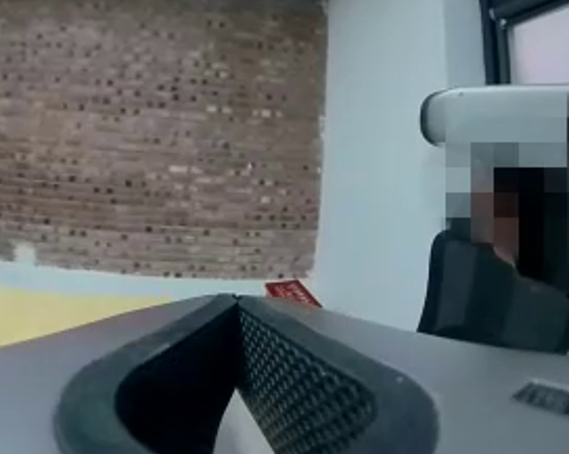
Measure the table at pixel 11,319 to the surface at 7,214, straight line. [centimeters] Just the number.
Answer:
147.5
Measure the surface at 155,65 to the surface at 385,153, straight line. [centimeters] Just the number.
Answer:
145.9
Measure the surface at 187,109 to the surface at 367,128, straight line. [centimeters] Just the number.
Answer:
109.5
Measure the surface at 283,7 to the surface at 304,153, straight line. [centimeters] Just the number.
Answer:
104.9
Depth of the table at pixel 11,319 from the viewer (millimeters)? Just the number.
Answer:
634
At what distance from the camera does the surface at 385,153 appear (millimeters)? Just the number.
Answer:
1512
